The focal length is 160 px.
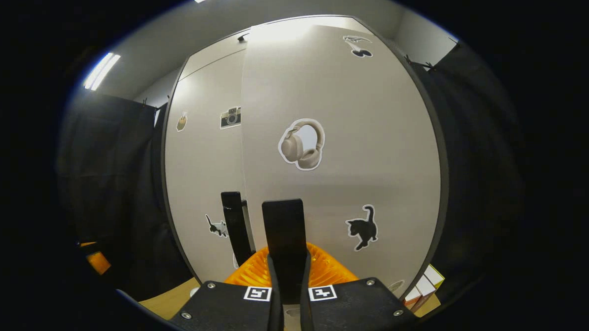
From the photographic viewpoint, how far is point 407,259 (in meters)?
0.142

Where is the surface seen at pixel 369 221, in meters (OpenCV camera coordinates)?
(0.089, 0.074, 0.163)

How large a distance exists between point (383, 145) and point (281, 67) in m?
0.186

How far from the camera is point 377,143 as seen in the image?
166 millimetres

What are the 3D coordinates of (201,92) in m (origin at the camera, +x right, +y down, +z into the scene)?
(-0.192, -0.178, 0.261)

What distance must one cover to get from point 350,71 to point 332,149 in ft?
0.436

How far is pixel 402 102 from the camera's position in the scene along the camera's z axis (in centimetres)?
15.9

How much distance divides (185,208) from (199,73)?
1.153ft

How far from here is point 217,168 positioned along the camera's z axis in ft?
0.775

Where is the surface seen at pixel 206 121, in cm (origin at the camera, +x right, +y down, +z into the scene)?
(-16.0, -9.2, 24.9)

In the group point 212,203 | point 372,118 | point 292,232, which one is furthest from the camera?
point 212,203

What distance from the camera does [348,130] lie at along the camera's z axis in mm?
173

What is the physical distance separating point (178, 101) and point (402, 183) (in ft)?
1.518

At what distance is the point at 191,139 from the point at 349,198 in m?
0.289

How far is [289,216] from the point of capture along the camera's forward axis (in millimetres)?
138

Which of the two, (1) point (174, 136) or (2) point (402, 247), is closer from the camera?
(2) point (402, 247)

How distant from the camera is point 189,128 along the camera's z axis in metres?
0.257

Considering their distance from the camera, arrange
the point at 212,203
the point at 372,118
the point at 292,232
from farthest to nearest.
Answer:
the point at 212,203 > the point at 372,118 > the point at 292,232

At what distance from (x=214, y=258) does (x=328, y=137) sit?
316 mm

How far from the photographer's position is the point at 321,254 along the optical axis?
0.403 ft

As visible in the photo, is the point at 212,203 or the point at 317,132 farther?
the point at 212,203

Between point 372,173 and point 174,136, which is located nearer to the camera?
point 372,173
